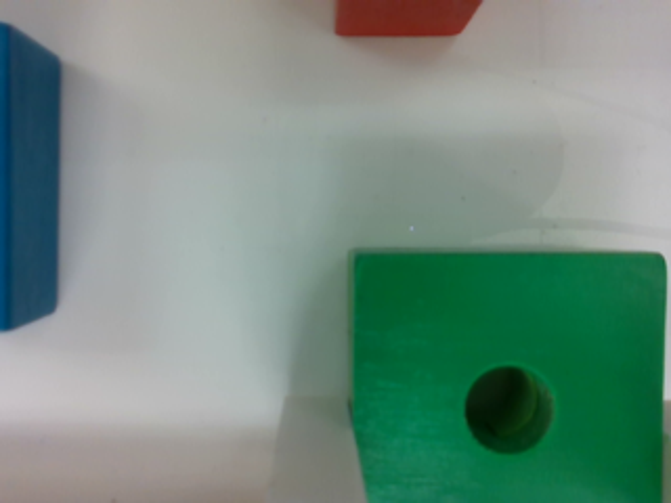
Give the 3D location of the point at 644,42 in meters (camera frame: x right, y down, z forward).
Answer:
(0.070, -0.047, 0.148)

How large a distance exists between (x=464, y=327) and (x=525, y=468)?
29 mm

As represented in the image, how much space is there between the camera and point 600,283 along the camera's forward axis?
119mm

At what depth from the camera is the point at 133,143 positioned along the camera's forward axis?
5.80 inches

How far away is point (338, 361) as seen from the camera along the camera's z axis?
5.95 inches

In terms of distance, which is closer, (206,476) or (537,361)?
(537,361)

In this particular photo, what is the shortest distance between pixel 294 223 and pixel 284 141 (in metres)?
0.019

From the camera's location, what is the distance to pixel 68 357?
150mm

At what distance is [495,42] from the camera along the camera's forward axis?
0.485 feet

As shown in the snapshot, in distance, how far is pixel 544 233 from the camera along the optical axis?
0.494 feet

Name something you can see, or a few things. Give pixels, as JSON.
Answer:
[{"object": "green block", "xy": [504, 367]}]

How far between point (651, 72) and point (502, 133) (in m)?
0.037

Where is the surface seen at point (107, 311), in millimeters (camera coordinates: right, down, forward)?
(-53, 14, 149)

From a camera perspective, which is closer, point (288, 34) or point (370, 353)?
point (370, 353)

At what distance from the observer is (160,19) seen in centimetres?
14.6

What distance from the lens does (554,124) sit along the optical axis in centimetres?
14.9

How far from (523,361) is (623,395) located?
0.020 metres

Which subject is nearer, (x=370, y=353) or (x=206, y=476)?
(x=370, y=353)
